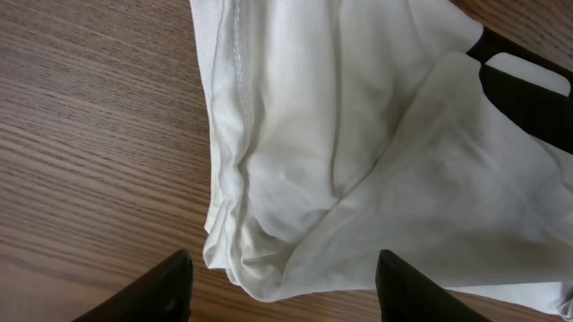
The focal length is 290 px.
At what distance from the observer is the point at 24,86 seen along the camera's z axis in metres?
0.139

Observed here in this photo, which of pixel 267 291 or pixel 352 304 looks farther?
pixel 352 304

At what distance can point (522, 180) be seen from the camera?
0.526ft

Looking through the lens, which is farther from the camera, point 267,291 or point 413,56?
point 267,291

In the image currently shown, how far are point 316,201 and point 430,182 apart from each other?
65 millimetres

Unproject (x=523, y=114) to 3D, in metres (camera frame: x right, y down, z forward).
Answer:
(0.119, -0.024, 0.145)

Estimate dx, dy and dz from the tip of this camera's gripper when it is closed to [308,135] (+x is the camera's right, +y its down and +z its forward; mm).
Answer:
(12, -47, 49)

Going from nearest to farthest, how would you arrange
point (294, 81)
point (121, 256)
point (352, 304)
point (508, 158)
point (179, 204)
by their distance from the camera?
point (294, 81)
point (508, 158)
point (179, 204)
point (121, 256)
point (352, 304)

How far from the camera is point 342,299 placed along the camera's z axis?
0.801 ft

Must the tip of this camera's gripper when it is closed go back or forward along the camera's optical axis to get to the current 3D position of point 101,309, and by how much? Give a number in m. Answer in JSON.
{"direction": "back", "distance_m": 0.036}

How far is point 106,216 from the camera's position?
0.184 m

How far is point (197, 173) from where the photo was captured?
6.69 inches

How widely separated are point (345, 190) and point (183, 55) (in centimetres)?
10.7

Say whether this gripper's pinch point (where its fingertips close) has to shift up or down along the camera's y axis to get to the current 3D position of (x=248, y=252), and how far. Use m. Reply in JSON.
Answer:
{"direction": "down", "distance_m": 0.020}

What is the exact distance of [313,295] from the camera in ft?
0.786

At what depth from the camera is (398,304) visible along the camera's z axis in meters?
0.079

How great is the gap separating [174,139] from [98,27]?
0.061 meters

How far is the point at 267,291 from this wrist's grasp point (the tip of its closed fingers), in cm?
9.9

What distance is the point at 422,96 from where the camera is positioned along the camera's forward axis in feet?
0.468

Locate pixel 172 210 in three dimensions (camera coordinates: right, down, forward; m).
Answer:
(-0.073, 0.031, 0.184)

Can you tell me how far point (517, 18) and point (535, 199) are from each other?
103 millimetres

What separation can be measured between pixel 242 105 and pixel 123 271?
0.165 metres

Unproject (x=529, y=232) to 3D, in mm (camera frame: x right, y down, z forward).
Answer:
(154, 44, 182)

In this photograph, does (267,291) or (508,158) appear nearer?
(508,158)

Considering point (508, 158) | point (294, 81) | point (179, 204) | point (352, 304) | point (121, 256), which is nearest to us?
point (294, 81)

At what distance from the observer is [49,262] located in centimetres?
20.4

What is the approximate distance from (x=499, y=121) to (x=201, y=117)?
0.152 meters
